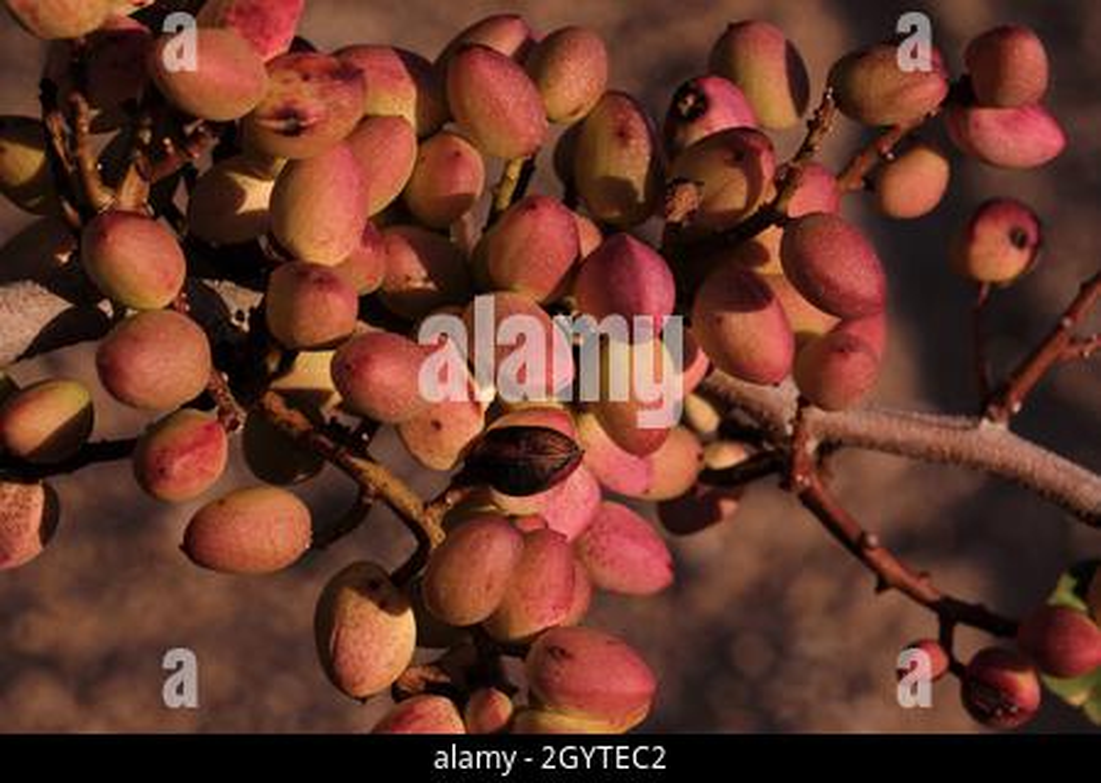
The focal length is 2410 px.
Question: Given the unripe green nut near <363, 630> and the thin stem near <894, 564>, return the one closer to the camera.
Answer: unripe green nut

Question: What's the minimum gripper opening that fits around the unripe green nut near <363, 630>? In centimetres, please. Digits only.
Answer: 1.5

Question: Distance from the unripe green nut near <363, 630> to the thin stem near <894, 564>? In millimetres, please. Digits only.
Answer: 125

